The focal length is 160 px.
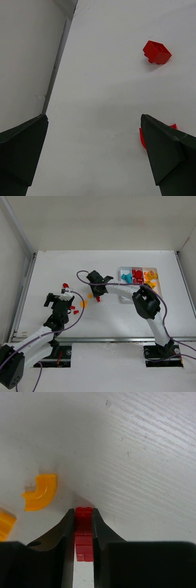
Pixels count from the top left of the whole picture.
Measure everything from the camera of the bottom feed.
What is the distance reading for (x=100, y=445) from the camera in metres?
0.132

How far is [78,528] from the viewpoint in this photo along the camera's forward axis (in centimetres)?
13.8

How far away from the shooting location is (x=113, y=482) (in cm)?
14.3

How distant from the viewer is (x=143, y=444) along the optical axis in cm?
13.1

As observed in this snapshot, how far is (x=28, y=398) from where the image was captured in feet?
0.392

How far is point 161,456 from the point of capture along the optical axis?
135 mm

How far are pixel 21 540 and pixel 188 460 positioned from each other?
0.582 ft

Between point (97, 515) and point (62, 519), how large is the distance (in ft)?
0.087

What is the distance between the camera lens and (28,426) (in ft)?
0.416

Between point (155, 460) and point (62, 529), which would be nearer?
point (62, 529)

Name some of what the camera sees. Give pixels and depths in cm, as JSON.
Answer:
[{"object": "red brick", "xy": [83, 535], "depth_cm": 14.0}]

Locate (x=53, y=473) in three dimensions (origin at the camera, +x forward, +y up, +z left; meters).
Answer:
(0.140, 0.015, 0.039)

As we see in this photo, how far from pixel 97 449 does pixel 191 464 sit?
7.9cm

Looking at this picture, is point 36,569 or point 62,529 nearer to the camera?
point 36,569

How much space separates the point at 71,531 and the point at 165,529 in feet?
0.335

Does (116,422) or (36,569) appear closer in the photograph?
(36,569)

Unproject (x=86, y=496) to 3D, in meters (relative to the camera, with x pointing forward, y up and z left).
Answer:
(0.148, -0.006, 0.010)

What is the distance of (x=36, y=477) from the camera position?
0.449ft
